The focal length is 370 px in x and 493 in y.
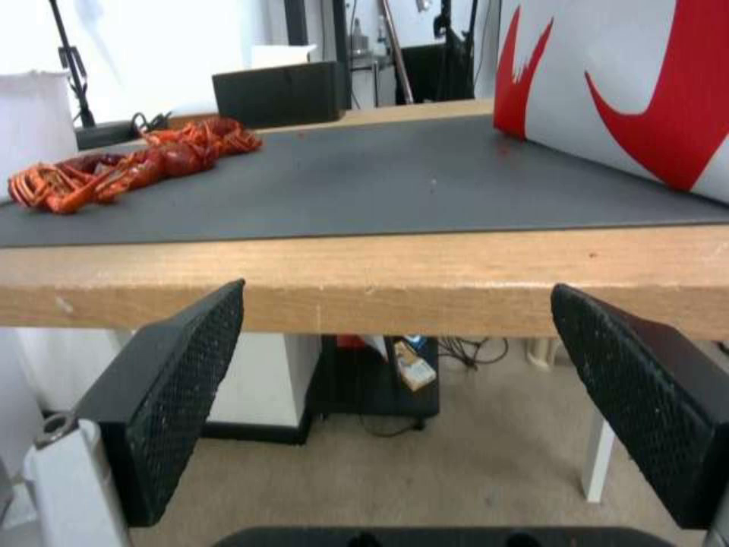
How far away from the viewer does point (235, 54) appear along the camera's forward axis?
0.773 metres

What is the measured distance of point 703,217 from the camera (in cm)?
19.7

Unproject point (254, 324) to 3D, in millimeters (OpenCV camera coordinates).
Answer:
(-60, 21, 200)

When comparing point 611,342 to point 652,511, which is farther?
point 652,511

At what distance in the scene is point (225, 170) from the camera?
411mm

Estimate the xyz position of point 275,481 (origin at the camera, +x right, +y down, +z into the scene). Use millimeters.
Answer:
(-263, 458, 1075)

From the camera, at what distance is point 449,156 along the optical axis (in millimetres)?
365

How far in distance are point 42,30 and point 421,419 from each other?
1.208m

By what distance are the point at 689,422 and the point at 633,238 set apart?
0.147 metres

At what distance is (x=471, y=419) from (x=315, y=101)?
34.85 inches

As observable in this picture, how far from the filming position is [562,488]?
38.06 inches

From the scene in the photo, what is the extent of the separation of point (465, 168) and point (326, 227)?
0.148 metres

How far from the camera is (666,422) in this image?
0.076 metres

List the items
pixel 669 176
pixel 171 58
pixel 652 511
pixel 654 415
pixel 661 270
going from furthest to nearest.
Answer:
pixel 652 511 > pixel 171 58 > pixel 669 176 > pixel 661 270 > pixel 654 415

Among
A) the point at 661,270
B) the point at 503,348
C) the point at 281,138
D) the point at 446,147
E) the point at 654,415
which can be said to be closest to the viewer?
the point at 654,415

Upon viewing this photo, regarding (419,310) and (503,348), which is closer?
(419,310)

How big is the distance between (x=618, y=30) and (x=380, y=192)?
0.179 metres

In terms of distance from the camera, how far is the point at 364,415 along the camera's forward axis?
1.230 metres

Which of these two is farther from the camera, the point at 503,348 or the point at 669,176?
the point at 503,348

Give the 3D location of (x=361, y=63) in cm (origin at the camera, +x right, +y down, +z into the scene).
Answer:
(-1.5, -75.1, 175.8)

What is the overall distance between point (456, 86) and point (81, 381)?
1.805 meters

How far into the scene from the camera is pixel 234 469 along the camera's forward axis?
1122 millimetres

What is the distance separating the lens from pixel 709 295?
0.153 meters
